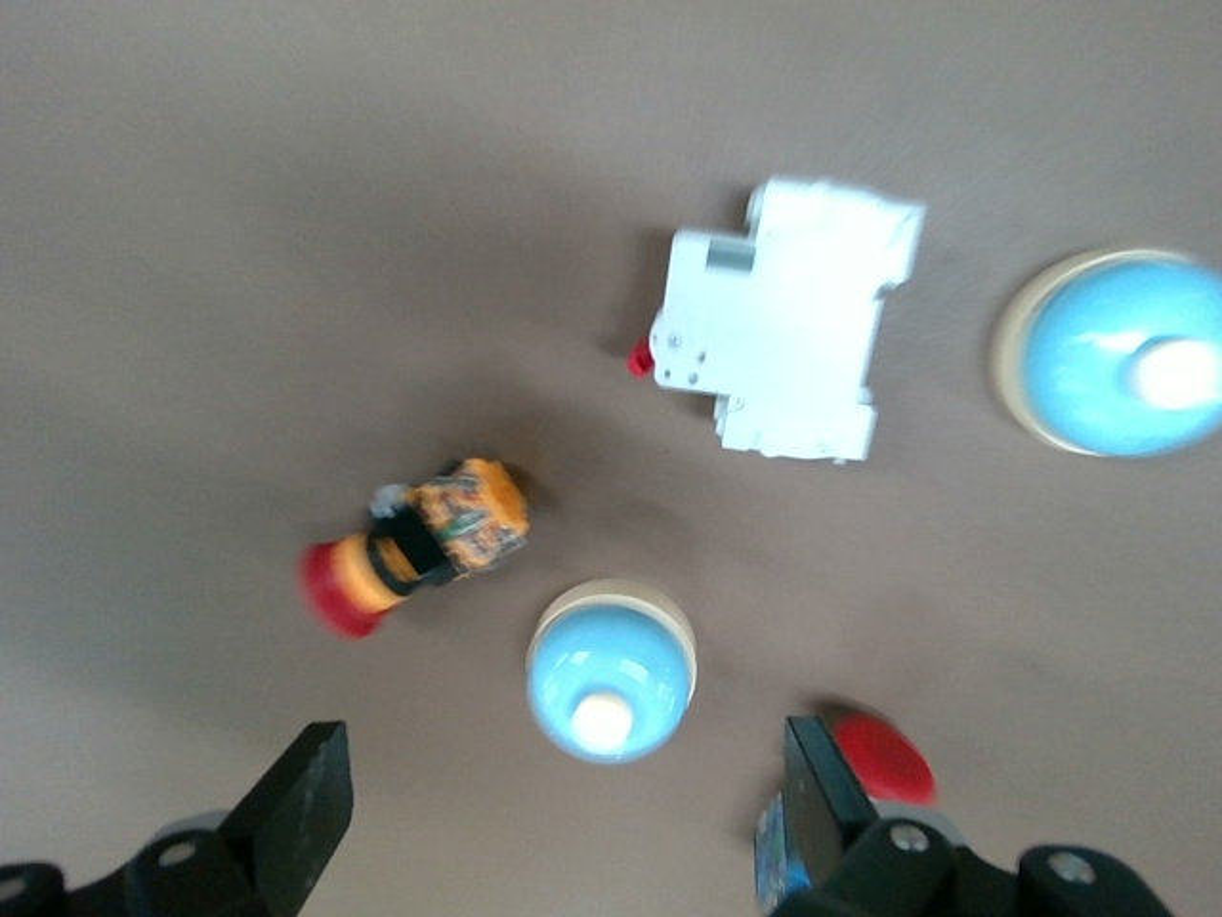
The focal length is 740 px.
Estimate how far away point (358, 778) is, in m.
0.32
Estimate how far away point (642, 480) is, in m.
0.27
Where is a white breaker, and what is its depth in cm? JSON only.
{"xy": [787, 321], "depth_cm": 21.1}
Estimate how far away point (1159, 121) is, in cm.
21.7
